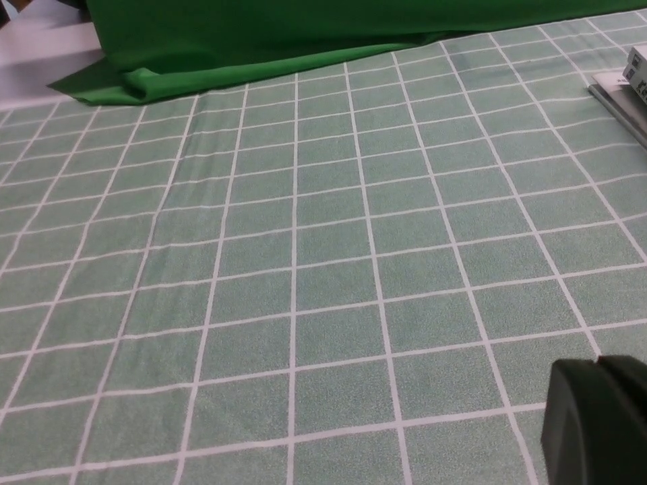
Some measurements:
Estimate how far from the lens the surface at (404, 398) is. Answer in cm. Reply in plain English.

27.7 cm from the camera.

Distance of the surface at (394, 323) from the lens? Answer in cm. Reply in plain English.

Roughly 31.5 cm.

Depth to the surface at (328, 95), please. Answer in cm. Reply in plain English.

Somewhere near 54.1 cm.

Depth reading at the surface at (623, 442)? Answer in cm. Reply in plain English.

About 8.6 cm from the camera.

